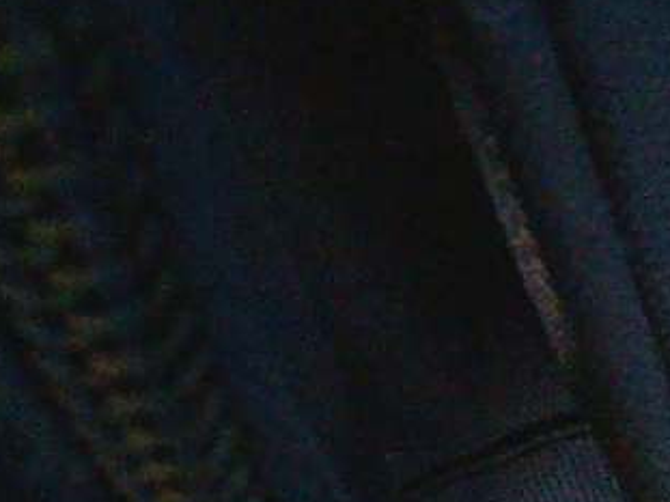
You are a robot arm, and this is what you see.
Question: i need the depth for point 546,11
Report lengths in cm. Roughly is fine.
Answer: 6 centimetres

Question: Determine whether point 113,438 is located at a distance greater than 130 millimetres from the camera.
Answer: no

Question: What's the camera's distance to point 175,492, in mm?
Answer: 57 millimetres

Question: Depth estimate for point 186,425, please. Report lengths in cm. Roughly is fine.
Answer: 6 centimetres

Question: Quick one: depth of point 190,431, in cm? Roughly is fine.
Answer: 6 centimetres

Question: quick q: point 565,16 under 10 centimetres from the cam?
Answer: yes

